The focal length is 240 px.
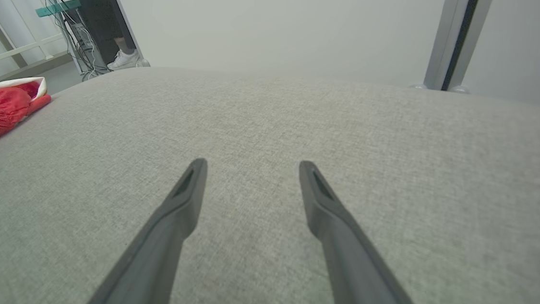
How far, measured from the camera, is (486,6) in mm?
375

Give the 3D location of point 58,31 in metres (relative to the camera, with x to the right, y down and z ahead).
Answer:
(-2.090, -1.190, 2.094)

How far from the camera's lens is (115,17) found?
1.471m

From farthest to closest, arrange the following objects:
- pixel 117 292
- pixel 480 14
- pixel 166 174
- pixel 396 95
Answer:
pixel 480 14 → pixel 396 95 → pixel 166 174 → pixel 117 292

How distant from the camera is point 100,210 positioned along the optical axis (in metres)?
0.135

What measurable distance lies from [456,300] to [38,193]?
250 mm

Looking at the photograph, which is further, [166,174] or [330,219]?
[166,174]

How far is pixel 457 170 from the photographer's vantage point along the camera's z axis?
0.133 m

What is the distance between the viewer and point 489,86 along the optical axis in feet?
1.418

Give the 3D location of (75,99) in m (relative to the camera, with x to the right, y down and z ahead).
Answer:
(-0.282, -0.076, 0.313)

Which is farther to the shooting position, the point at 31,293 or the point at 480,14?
the point at 480,14

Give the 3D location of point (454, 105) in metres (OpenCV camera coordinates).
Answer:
(0.152, -0.038, 0.197)

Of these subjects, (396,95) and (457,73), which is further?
(457,73)

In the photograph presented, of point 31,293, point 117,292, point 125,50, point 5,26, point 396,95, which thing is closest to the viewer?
point 117,292

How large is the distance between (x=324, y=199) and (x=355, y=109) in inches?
5.44

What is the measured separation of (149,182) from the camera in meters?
0.150

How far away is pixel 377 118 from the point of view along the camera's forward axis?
0.604ft

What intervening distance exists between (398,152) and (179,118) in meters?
0.183

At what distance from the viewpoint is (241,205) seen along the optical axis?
5.00 inches

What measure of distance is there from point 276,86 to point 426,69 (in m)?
0.360

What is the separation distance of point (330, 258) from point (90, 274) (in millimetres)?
114

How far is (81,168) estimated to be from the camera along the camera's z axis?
0.171 m

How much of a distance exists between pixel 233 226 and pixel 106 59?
2000 mm
